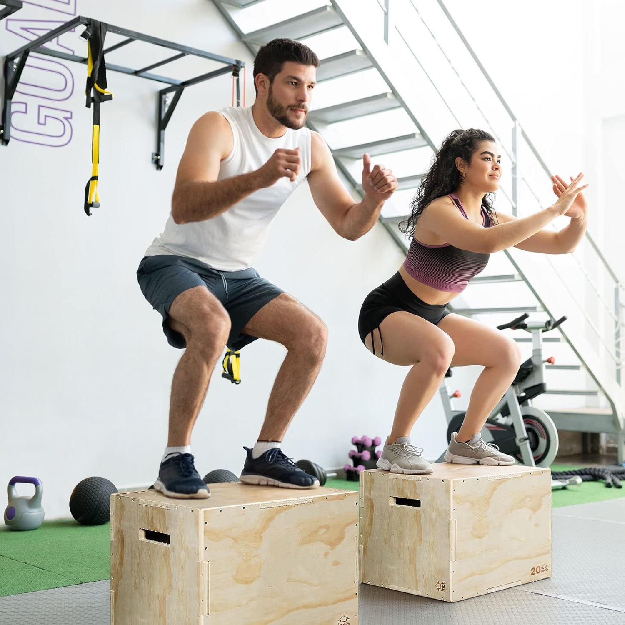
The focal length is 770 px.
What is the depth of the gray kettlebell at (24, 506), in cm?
330.9
